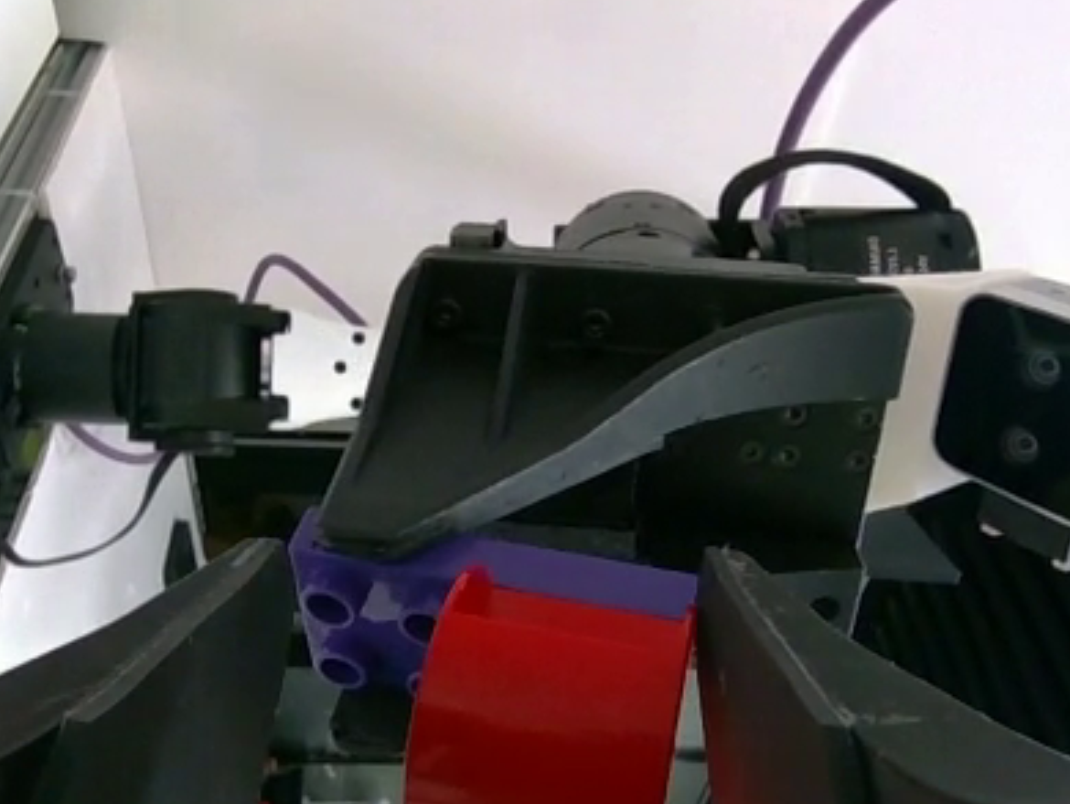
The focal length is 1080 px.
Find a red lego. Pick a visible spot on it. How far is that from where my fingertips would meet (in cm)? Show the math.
Where the fingertips would meet: at (477, 570), depth ≈ 14.9 cm
Red lego: at (550, 698), depth ≈ 13.2 cm
Forward = object depth - fingertip depth = 13.2 - 14.9 = -1.7 cm
Right of the fingertips ≈ 1.0 cm
Down from the fingertips ≈ 1.4 cm
Straight-line distance = √(forward² + right² + down²) = √((-1.7)² + 1.0² + 1.4²) = 2.4 cm
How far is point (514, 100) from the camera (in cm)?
80.0
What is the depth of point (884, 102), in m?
0.81
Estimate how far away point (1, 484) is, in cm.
56.9
